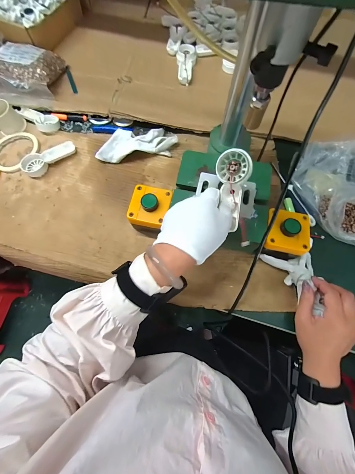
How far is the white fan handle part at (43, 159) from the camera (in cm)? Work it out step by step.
Edge pixels: (24, 172), (71, 141)
Actual size ≈ 12.0 cm
Apparent size = √((71 - 24)² + (172 - 141)²) = 56 px
Focal length ≈ 220 px
Distance = focal length × actual size / apparent size = 220 × 12.0 / 56 = 47.1 cm
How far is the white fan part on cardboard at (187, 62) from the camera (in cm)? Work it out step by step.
Edge pixels: (190, 44), (181, 84)
Actual size ≈ 9.9 cm
Apparent size = √((190 - 181)² + (84 - 44)²) = 41 px
Distance = focal length × actual size / apparent size = 220 × 9.9 / 41 = 53.1 cm
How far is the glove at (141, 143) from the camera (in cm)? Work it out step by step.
Edge pixels: (95, 154), (171, 154)
Actual size ≈ 15.8 cm
Apparent size = 171 - 95 = 76 px
Distance = focal length × actual size / apparent size = 220 × 15.8 / 76 = 45.7 cm
